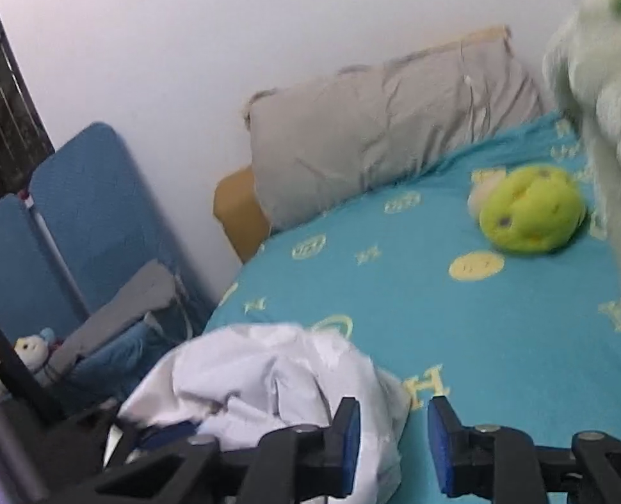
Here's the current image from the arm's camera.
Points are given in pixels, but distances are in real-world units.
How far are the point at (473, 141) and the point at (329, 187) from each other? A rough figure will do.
33 cm
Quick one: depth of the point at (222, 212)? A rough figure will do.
121 cm
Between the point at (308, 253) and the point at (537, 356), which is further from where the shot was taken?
the point at (308, 253)
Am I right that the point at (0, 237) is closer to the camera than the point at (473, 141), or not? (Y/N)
N
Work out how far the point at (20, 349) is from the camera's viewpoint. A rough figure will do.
125 cm
